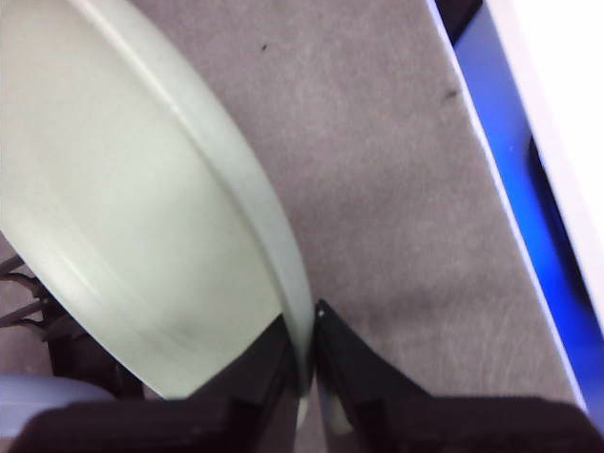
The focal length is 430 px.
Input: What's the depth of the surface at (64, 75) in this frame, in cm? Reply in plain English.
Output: In camera coordinates, the surface at (64, 75) has a depth of 12.7 cm.
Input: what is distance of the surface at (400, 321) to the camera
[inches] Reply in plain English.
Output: In camera coordinates, the surface at (400, 321) has a depth of 11.9 in.
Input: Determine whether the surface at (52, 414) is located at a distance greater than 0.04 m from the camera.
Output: yes
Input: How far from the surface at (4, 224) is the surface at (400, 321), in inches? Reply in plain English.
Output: Measured point to point, the surface at (400, 321) and the surface at (4, 224) are 9.4 in apart.
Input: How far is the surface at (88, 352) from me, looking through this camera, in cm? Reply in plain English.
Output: From the viewpoint of this photo, the surface at (88, 352) is 44.4 cm away.
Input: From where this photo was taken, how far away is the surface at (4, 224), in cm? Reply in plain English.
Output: The camera is separated from the surface at (4, 224) by 18.5 cm.
